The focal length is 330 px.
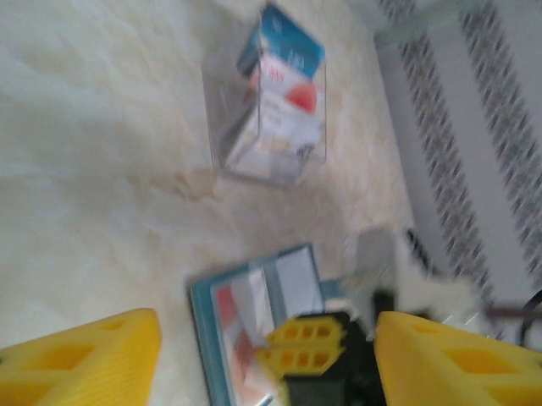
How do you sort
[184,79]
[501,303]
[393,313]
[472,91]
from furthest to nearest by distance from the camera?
1. [472,91]
2. [501,303]
3. [184,79]
4. [393,313]

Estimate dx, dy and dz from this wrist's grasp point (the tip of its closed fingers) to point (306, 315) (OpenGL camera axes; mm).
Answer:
(27, -41, -135)

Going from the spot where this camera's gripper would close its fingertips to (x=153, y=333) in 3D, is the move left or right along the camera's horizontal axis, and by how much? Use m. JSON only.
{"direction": "left", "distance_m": 0.031}

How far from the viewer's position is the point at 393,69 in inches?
32.48

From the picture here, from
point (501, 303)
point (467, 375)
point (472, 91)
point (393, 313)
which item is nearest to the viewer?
point (467, 375)

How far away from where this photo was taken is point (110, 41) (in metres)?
0.209

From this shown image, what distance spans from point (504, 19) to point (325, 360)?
2.730ft

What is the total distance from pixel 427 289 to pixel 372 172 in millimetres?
432

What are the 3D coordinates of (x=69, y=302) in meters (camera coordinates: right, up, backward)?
(-0.094, -0.047, -0.159)

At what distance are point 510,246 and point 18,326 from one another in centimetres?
78.8

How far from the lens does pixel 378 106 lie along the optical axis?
67.7 cm

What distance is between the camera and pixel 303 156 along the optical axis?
0.312m

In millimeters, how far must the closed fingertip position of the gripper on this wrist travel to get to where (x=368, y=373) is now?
110

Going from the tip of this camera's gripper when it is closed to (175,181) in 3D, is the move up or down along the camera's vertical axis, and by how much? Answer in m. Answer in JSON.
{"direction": "up", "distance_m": 0.051}

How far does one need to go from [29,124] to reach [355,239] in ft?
0.568

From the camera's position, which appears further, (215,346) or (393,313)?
(215,346)

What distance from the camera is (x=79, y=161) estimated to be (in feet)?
0.582

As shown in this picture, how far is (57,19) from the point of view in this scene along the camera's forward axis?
0.184 m

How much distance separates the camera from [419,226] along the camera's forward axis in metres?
0.762

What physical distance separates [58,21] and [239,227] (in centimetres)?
17.4

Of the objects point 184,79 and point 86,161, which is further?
point 184,79

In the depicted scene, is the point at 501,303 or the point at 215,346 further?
the point at 501,303

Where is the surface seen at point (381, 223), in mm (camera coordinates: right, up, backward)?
(188, -29, -537)

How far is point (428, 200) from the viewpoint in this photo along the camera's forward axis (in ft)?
2.477

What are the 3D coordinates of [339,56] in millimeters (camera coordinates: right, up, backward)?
(123, 250, -553)

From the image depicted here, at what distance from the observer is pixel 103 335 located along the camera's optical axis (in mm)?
74

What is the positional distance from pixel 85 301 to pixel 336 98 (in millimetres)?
441
